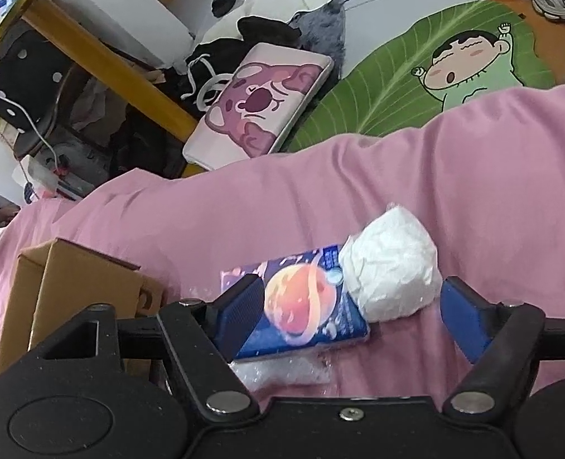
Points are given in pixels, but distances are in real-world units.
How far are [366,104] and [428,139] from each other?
0.702 m

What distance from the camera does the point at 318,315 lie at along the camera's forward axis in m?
0.196

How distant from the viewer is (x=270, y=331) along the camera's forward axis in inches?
7.83

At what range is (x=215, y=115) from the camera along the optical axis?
102.5 cm

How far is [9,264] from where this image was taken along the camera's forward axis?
2.078 ft

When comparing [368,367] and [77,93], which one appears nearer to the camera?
[368,367]

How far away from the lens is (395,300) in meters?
0.178

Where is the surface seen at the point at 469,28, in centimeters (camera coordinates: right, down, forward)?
(40.2, -44.2, 77.5)

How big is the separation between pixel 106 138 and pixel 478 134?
1.458m

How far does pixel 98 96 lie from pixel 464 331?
1629 millimetres

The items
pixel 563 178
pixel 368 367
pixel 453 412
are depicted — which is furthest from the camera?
pixel 368 367

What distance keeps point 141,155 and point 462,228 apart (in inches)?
44.79

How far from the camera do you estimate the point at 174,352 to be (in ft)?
0.254

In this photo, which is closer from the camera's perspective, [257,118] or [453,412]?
[453,412]

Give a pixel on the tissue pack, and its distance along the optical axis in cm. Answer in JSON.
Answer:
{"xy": [300, 310], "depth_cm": 20.0}

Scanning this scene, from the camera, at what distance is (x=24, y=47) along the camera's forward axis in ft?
3.486

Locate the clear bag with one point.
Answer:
(283, 372)

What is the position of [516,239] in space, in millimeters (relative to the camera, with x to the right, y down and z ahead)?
(103, 6, 165)

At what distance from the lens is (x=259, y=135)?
0.930 m
